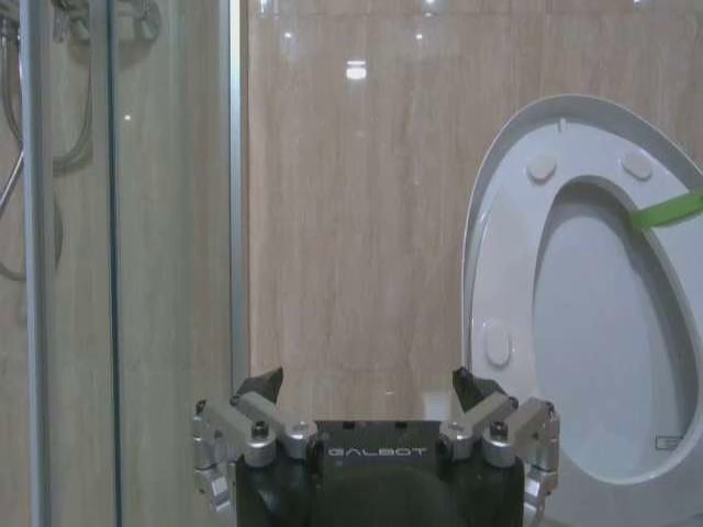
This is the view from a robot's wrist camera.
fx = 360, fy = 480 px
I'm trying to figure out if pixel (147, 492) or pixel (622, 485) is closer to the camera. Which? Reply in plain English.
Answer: Pixel (622, 485) is nearer.
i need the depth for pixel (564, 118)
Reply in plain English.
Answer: About 55.1 cm from the camera.
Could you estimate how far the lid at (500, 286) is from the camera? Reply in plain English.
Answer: About 46.8 cm.
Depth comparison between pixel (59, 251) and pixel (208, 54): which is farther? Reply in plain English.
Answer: It would be pixel (208, 54).
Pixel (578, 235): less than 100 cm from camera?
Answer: Yes
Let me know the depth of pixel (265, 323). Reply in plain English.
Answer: Roughly 75.2 cm.
